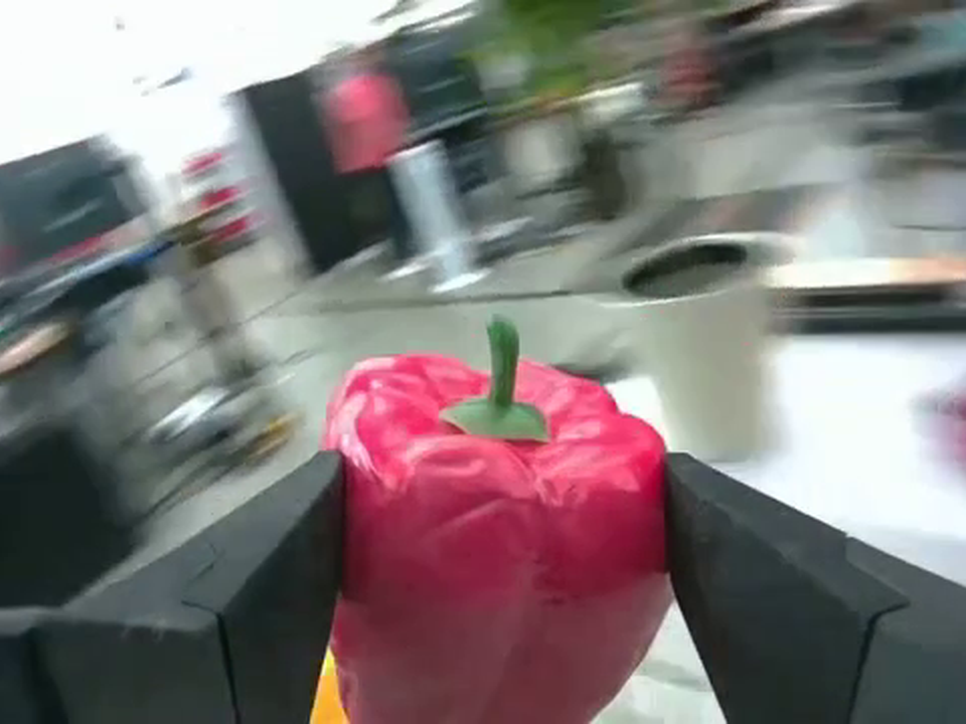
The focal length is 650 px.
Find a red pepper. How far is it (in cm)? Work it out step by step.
Pixel: (500, 505)
Opposite edges: (347, 526), (665, 517)
Apparent size = sqrt((665 - 347)^2 + (526 - 517)^2) = 318 px
Actual size: about 4.9 cm
Depth = focal length * actual size / apparent size = 650 * 4.9 / 318 = 10.0 cm
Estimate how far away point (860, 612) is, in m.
0.061
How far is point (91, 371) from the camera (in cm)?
319.1
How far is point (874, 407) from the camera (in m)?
0.473
